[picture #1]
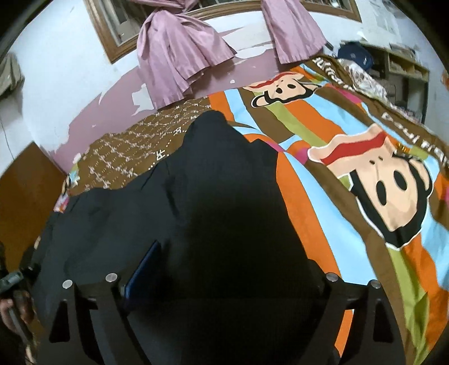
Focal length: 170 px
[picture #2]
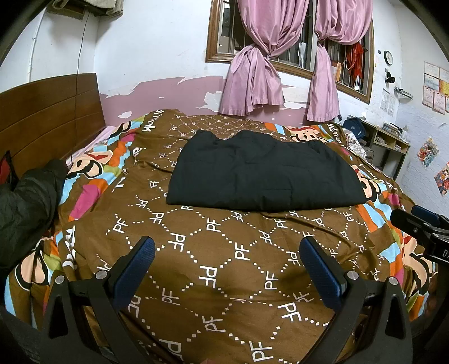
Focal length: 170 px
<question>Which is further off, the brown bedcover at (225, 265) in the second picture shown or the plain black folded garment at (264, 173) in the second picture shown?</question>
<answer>The plain black folded garment.</answer>
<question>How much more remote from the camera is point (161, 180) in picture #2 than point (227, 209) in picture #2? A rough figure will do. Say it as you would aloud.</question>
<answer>Three inches.</answer>
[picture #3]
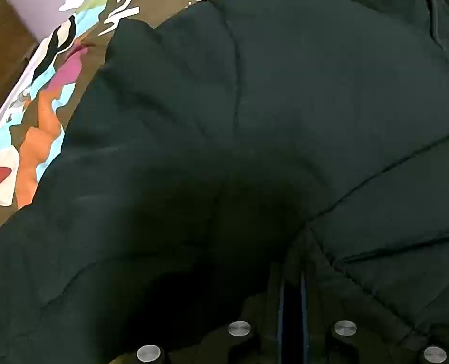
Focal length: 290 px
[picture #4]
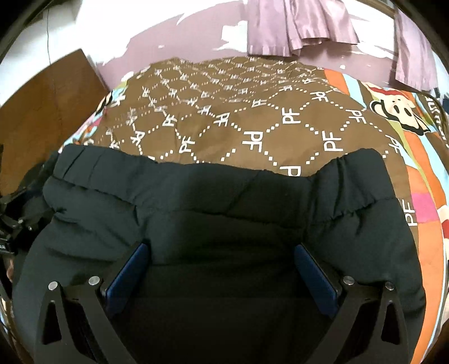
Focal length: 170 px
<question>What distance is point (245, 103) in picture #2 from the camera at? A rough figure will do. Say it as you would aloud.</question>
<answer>Forty-four inches.</answer>
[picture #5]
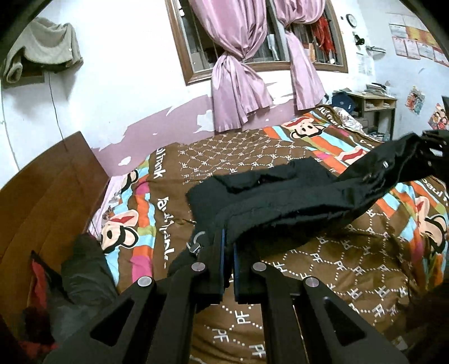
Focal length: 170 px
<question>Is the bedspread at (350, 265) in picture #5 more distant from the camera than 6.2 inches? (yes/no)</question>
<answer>Yes.</answer>
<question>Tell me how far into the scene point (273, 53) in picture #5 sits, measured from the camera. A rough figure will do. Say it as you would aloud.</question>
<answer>Forty-four inches.</answer>
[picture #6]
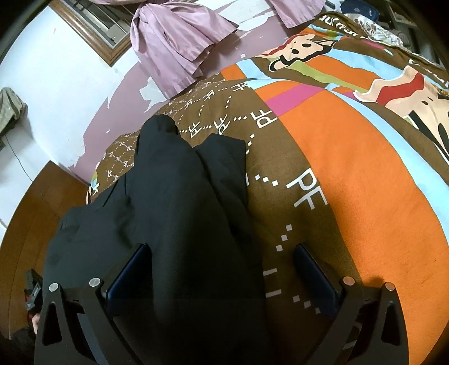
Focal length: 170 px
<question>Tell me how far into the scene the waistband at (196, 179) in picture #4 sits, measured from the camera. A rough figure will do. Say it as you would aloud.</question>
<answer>Four inches.</answer>
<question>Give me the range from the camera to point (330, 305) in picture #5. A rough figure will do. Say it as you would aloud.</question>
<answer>Two inches.</answer>
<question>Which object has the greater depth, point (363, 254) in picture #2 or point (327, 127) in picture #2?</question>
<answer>Point (327, 127) in picture #2.</answer>
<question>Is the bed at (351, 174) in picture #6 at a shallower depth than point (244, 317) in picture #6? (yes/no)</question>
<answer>No.</answer>
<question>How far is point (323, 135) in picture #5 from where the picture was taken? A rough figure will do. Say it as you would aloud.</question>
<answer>Forty inches.</answer>
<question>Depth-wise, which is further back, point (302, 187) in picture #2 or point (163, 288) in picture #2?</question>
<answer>Point (302, 187) in picture #2.</answer>
